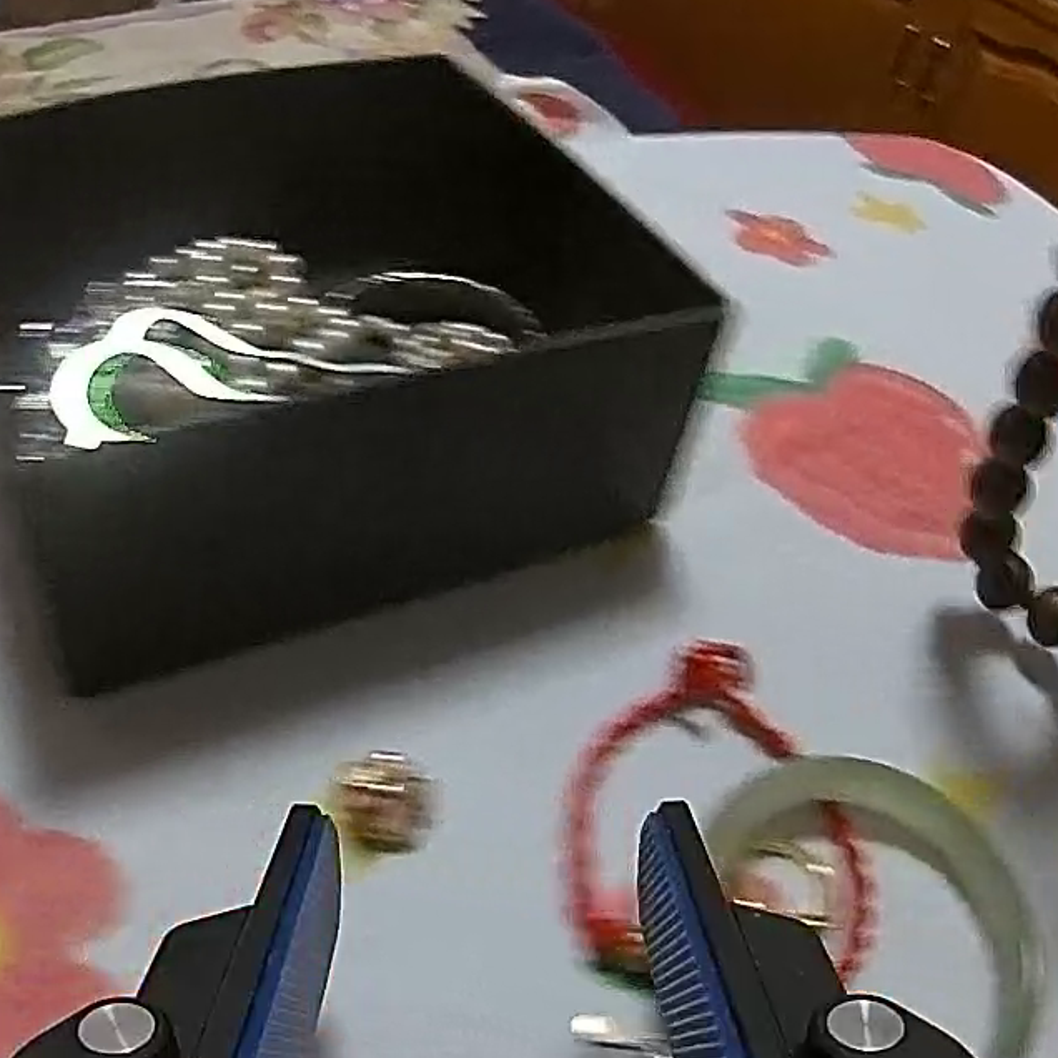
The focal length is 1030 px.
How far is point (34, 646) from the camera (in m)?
0.178
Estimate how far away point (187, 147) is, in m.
0.227
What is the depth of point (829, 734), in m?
0.189
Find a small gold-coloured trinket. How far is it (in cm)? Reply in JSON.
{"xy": [388, 799], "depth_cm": 16.7}
